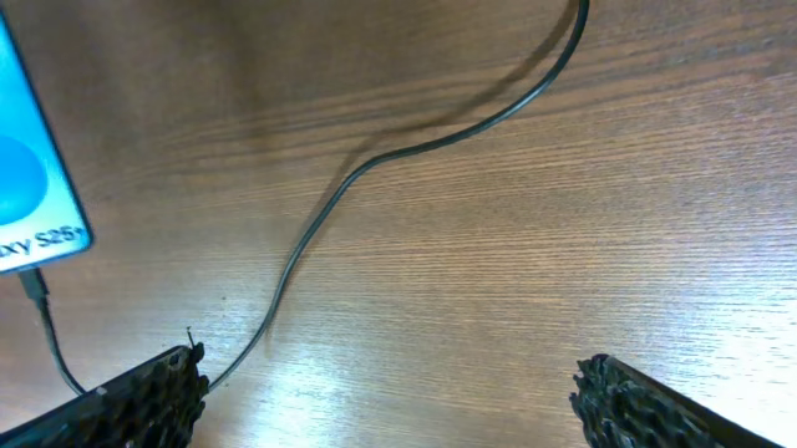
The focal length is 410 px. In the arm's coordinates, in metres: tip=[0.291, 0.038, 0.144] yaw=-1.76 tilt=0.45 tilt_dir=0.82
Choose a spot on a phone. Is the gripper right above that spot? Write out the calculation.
Phone: at (45, 230)
Where the gripper would land: (497, 236)
Gap right in the image ≈ -0.248 m
Gap up in the image ≈ 0.000 m
Image right, in the arm's axes = (cos(yaw), sin(yaw)) = (cos(-1.76), sin(-1.76)) = (-0.188, -0.982)
Image up, in the arm's axes = (-sin(yaw), cos(yaw)) = (0.982, -0.188)
Move = gap right × image right + gap up × image up = -0.248 × (-0.188, -0.982) + 0.000 × (0.982, -0.188) = (0.047, 0.244) m
New position = tip + move = (0.291, 0.038) + (0.047, 0.244) = (0.338, 0.282) m
Distance to move = √(0.047² + 0.244²) = 0.248 m
Lined up (within 0.02 m)? 0.248 ≥ 0.02, so no
